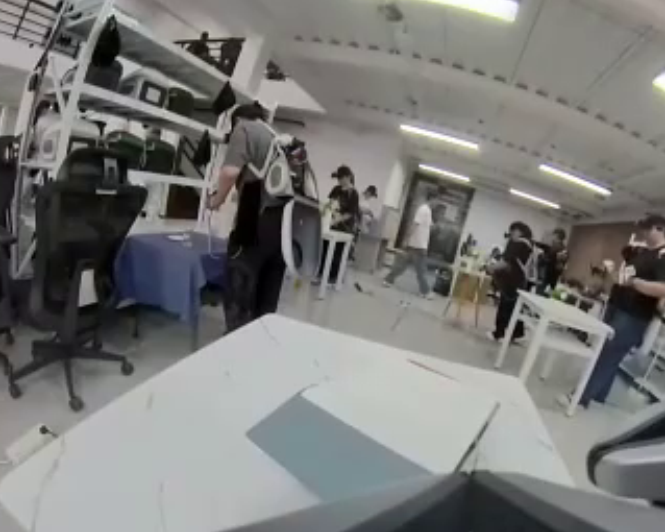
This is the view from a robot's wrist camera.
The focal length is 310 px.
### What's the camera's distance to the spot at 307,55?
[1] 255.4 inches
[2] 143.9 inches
2

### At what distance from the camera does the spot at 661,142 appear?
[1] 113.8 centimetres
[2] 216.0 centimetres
2

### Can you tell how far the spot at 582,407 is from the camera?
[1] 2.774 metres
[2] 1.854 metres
2

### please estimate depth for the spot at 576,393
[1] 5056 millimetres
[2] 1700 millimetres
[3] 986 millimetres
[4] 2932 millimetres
2

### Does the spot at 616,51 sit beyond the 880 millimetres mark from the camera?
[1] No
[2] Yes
2

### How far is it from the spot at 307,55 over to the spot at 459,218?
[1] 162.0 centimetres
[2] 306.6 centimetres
2

